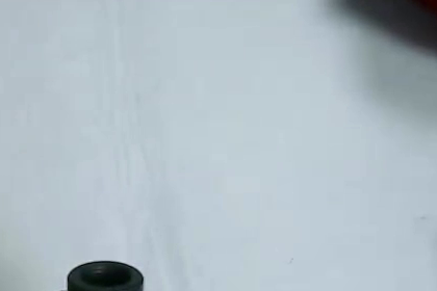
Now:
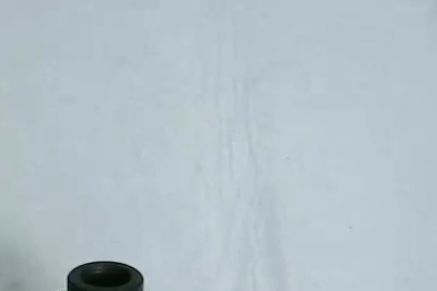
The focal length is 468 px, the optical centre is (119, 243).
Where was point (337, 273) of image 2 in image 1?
[229, 267]
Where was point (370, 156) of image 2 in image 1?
[252, 158]
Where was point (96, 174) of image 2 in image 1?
[8, 203]
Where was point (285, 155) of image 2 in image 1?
[177, 166]
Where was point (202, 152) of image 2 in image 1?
[103, 171]
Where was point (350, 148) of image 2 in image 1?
[234, 152]
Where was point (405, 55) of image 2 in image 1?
[279, 60]
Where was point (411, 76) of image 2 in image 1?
[285, 79]
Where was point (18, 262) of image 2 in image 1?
out of view
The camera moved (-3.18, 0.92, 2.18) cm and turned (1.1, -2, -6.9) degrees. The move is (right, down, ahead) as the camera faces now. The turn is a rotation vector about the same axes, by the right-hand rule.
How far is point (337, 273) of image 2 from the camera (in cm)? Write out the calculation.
Match in image 1: (229, 267)
Lens distortion: small
Without the rotation = (229, 267) rotated by (-1.1, 2, 6.9) degrees = (242, 290)
Shift in x = 242 − 337 = -95 px
Pixels from centre = 242 − 119 = 123 px
Depth = (focal length × move right − pixels from centre × move ahead) / shift = (468 × (-3.18) − 123 × 2.18) / (-95) = (-1488.24 − 268.14) / (-95) = -1756.38 / (-95) = 18.5 cm
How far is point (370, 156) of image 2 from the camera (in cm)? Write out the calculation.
Match in image 1: (252, 158)
Lens distortion: small
Without the rotation = (252, 158) rotated by (-1.1, 2, 6.9) degrees = (278, 184)
Shift in x = 278 − 370 = -92 px
Pixels from centre = 278 − 119 = 159 px
Depth = (focal length × move right − pixels from centre × move ahead) / shift = (468 × (-3.18) − 159 × 2.18) / (-92) = (-1488.24 − 346.62) / (-92) = -1834.86 / (-92) = 19.9 cm
